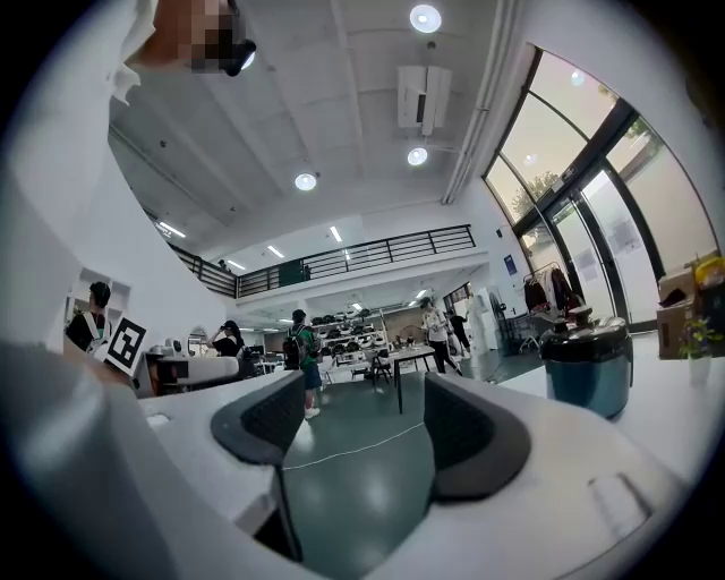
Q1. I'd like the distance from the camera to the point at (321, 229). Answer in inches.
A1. 226.2 inches.

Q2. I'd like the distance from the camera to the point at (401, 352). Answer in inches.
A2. 95.2 inches.

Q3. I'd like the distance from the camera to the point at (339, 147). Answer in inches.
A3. 153.7 inches.

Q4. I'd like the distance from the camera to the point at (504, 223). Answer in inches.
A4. 125.6 inches.

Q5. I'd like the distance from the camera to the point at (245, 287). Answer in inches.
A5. 190.2 inches.

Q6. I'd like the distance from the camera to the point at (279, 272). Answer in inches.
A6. 191.2 inches.

